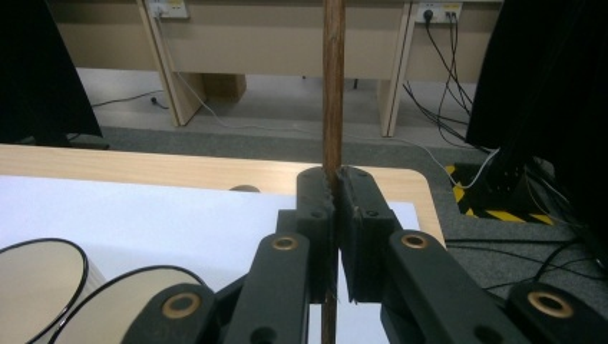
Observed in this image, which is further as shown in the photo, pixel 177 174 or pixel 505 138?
pixel 505 138

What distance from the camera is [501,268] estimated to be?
1.086 m

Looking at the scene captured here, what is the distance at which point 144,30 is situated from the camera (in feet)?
4.966

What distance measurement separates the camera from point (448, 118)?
6.195ft

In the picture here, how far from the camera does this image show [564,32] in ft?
3.127

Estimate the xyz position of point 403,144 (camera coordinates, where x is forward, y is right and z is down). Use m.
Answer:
(1.678, 0.536, -0.154)

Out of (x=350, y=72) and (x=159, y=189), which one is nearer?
(x=159, y=189)

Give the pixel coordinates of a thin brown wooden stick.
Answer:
(331, 86)

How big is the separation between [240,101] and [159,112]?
515 millimetres

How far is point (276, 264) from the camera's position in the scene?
0.206ft

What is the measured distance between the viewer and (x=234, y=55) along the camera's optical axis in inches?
60.75

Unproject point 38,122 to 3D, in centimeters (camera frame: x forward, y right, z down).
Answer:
(136.3, -117.4, -22.2)

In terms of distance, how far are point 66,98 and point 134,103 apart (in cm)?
76.5

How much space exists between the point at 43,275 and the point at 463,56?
62.95 inches

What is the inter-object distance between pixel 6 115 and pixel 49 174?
1335 mm

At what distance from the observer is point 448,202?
1.328 meters

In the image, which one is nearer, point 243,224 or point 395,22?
point 243,224

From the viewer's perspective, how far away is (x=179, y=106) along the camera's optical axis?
1788 mm
